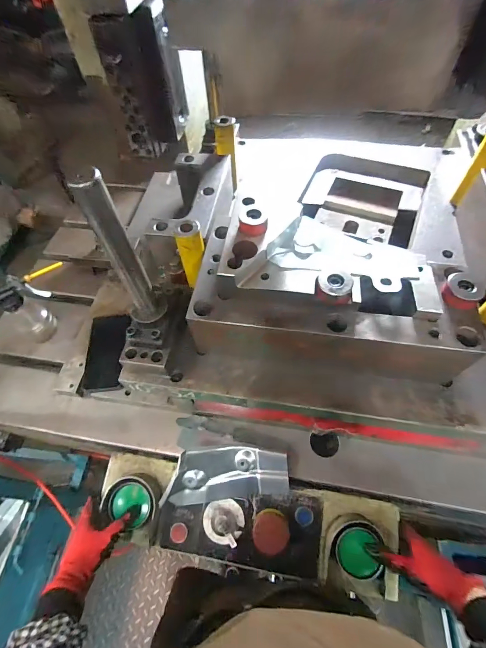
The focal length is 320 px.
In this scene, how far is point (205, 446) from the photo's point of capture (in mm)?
545

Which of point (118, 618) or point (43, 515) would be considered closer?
point (118, 618)

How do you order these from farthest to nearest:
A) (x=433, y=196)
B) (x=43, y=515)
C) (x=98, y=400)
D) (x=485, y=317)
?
(x=43, y=515)
(x=433, y=196)
(x=98, y=400)
(x=485, y=317)

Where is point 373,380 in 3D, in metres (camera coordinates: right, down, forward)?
(0.187, 0.081, 0.466)

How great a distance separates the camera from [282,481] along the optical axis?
53.5 cm

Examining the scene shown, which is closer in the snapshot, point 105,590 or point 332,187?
point 105,590

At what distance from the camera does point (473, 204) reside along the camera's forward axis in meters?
0.593

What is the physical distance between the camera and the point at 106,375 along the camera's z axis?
63.0 centimetres

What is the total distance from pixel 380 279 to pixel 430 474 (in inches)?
15.73

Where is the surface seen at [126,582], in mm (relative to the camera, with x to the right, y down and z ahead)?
(-237, 524, 651)

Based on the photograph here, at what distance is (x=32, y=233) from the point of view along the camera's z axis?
229.0cm

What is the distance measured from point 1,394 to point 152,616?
0.521 metres

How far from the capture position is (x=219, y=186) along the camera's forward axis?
596 mm

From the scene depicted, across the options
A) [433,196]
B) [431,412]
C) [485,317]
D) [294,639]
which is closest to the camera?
[294,639]

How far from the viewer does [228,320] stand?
1.480 ft

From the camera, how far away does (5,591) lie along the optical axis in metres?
0.685

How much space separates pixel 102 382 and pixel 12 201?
215.6 cm

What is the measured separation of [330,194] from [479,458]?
0.631m

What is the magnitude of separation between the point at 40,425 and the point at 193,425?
0.299 m

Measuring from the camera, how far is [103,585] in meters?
0.635

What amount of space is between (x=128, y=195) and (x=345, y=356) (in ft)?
2.396

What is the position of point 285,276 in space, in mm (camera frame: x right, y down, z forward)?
(56, -63, 432)
